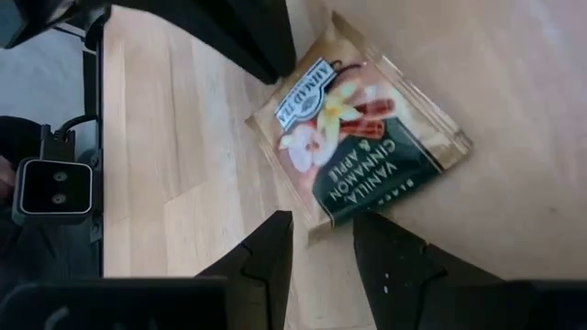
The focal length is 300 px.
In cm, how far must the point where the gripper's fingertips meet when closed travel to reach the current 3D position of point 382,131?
3.7

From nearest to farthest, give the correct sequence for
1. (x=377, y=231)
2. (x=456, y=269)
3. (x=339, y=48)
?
(x=456, y=269) → (x=377, y=231) → (x=339, y=48)

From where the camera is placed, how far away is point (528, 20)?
0.093 m

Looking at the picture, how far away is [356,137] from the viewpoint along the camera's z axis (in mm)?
108

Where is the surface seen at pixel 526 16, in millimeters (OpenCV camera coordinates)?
(72, -47, 94)

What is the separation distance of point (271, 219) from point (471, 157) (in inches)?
2.67

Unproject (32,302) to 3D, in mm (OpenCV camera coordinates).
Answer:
(-32, 17, 37)

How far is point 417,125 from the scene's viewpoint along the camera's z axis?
98mm

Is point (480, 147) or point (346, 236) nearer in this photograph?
point (480, 147)

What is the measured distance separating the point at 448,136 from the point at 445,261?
44 mm

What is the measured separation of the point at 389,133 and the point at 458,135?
0.068 ft

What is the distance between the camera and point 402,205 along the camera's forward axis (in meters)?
0.107

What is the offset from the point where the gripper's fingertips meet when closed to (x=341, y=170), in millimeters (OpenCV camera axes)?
(6, -17, 2)

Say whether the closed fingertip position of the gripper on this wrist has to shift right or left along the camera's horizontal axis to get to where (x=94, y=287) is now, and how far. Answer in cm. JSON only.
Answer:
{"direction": "left", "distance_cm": 3.5}

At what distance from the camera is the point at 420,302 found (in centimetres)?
6.3

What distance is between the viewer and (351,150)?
0.358 feet

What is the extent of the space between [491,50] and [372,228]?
0.231 ft

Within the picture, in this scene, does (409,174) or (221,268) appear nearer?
(221,268)

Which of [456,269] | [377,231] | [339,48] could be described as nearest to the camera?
[456,269]

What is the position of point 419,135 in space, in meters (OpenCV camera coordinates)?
(0.040, -0.010, 0.097)

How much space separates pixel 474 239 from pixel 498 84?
0.050 metres

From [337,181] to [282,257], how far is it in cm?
4.3

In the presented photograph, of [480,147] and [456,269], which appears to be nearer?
[456,269]

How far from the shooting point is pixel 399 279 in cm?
7.2

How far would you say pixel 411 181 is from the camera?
9.9cm

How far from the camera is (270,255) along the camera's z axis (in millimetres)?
70
